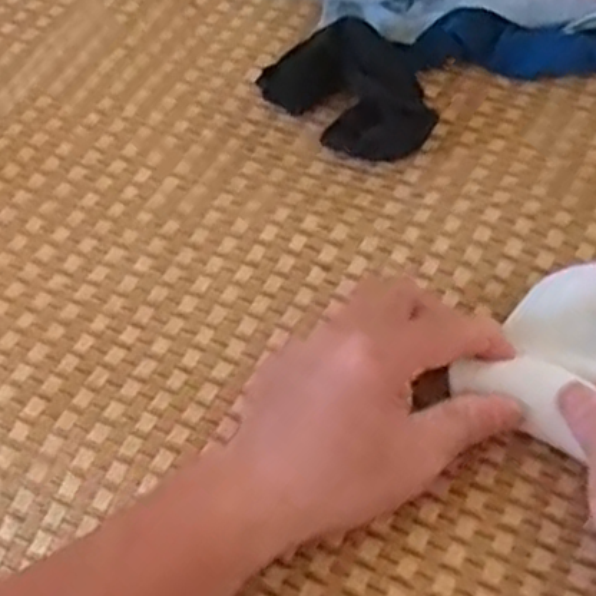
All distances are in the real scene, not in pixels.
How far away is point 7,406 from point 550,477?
0.273 meters

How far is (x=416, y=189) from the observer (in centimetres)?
53.9

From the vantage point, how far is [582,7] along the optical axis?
0.572 meters

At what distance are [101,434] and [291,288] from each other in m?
0.127

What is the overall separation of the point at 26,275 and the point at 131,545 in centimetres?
22.5

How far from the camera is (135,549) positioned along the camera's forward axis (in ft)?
1.167

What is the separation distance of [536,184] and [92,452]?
0.285 metres

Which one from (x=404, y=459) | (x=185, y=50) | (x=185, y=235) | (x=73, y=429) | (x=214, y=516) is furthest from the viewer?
(x=185, y=50)

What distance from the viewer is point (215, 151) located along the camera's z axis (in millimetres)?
578

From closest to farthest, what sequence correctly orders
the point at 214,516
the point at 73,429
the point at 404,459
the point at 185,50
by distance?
the point at 214,516
the point at 404,459
the point at 73,429
the point at 185,50

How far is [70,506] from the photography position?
456 mm

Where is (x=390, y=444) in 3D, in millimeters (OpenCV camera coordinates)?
(40, 63, 400)

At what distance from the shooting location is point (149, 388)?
0.485 m

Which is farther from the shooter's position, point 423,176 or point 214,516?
point 423,176

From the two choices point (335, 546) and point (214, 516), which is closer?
point (214, 516)

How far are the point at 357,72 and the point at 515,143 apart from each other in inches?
4.16

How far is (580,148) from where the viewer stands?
1.810 ft

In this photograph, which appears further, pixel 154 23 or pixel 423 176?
pixel 154 23

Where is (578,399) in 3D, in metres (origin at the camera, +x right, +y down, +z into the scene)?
(0.133, 0.048, 0.439)

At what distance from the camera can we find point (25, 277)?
0.533m

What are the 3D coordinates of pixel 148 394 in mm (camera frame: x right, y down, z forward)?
(-76, 49, 483)

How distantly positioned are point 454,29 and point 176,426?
1.004 feet

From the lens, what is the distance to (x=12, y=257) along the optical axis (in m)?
0.543
